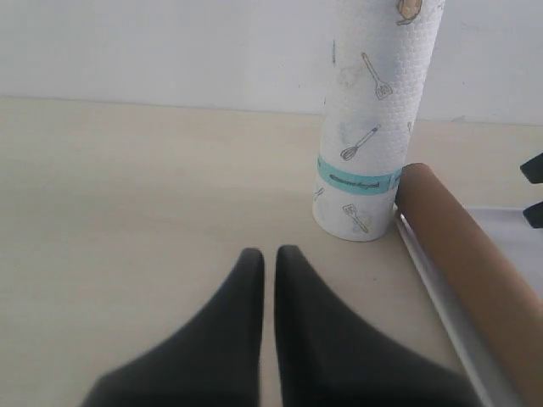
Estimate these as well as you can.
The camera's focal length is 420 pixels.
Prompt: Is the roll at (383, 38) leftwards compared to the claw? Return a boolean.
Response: false

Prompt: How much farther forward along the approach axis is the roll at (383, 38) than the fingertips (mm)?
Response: 228

